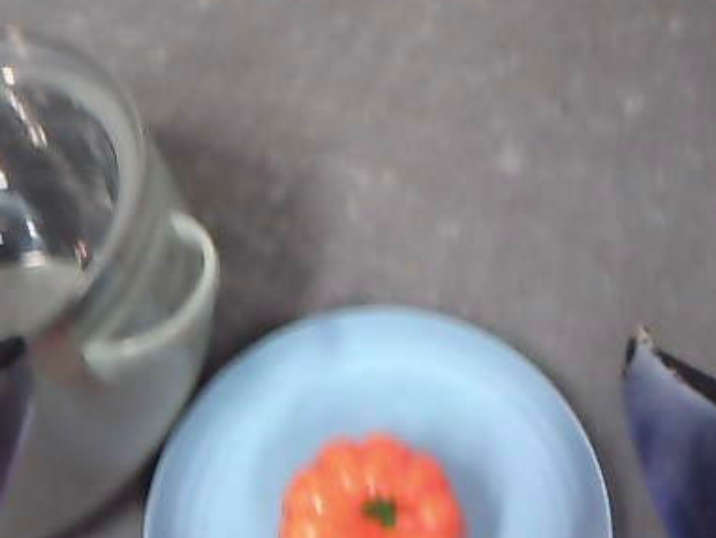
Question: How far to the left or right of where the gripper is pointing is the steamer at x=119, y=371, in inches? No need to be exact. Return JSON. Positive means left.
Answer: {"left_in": 3}

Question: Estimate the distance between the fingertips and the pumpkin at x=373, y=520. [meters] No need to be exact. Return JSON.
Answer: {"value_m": 0.22}

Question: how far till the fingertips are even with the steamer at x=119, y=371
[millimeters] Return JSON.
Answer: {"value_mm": 171}

